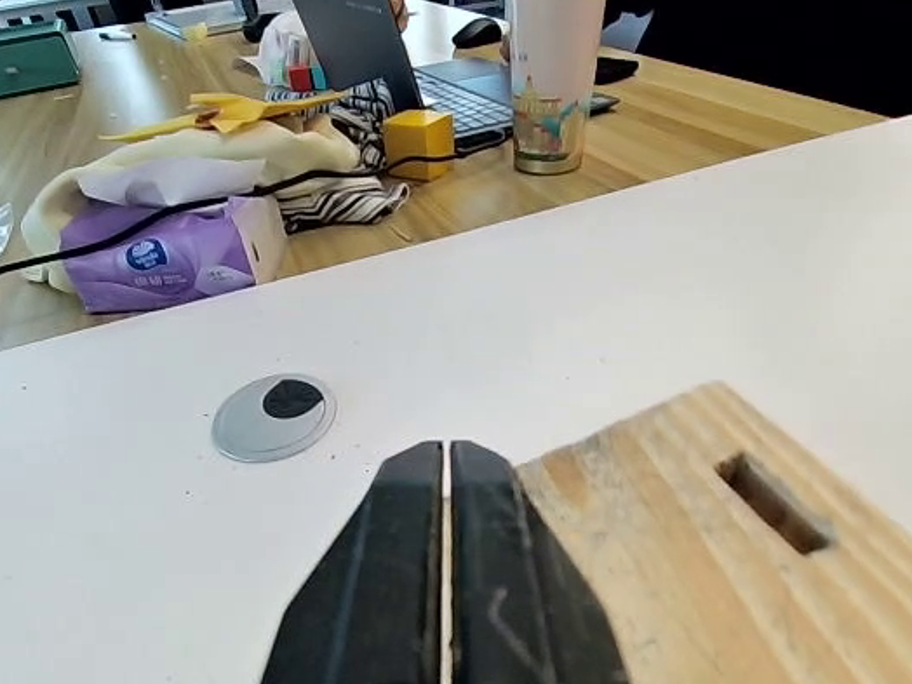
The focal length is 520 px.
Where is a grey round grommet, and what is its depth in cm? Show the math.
Pixel: (282, 413)
Edge pixels: (212, 438), (333, 398)
Size in pixels = √((333 − 212)² + (438 − 398)²) = 127 px
Physical size ≈ 6.0 cm
Distance = focal length × physical size ÷ size in pixels = 520 × 6.0 ÷ 127 = 24.6 cm
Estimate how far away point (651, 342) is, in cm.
28.0
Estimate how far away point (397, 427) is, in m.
0.25
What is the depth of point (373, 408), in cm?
25.8
